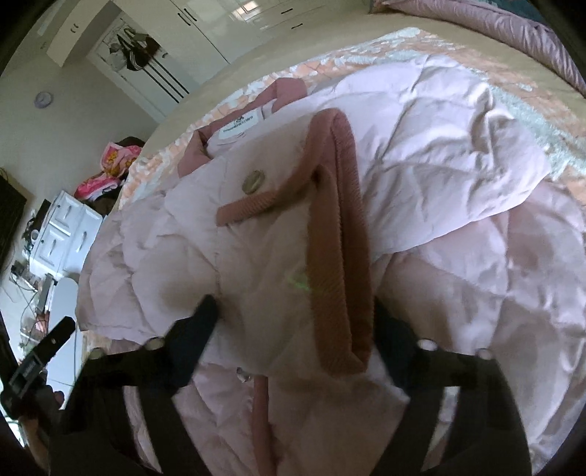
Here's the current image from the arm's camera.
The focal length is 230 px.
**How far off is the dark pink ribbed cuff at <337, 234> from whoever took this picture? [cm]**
8.3

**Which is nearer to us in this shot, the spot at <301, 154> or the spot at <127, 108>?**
spot at <301, 154>

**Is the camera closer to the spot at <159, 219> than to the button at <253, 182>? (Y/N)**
N

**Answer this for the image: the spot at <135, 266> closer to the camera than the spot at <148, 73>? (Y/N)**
Y

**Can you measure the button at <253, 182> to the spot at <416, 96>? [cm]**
14.5

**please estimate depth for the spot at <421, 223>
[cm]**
9.9

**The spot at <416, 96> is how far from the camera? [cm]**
13.0

